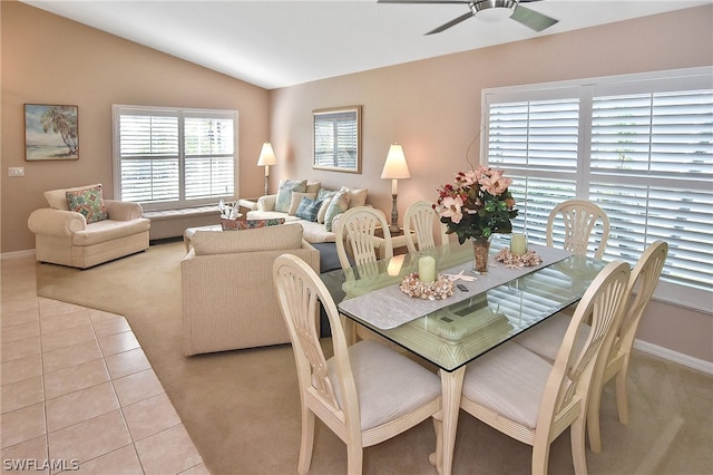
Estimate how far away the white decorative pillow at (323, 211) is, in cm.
591.0
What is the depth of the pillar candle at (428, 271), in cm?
225.2
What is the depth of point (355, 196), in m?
5.715
